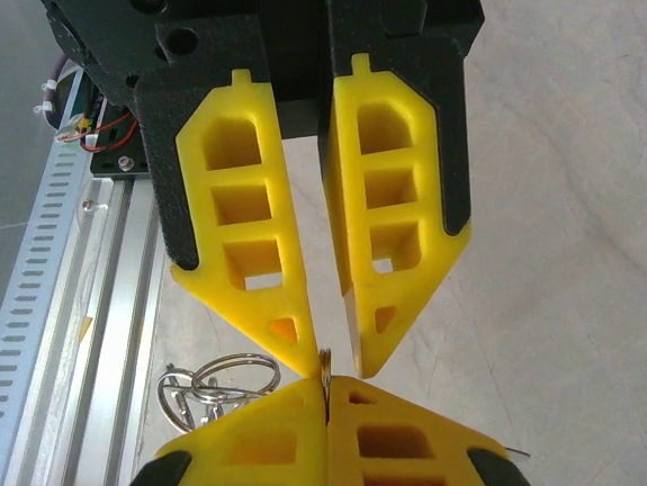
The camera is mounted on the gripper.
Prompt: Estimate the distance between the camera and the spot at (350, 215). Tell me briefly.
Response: 89 millimeters.

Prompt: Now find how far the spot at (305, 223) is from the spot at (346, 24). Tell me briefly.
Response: 295 millimeters

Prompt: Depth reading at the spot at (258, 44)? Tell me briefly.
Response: Around 88 millimeters.

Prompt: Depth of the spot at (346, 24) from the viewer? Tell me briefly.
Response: 86 millimeters, roughly.

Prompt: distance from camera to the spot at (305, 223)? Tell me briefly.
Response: Approximately 379 millimeters.

